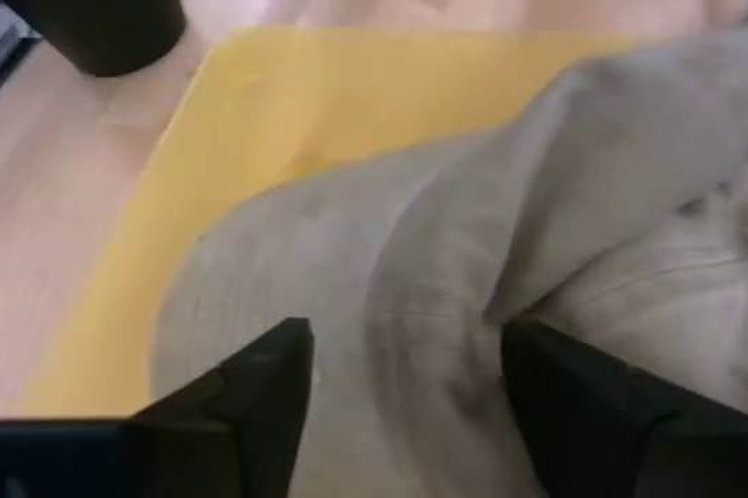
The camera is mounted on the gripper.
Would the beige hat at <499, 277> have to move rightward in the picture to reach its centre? no
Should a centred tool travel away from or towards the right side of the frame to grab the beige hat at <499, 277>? towards
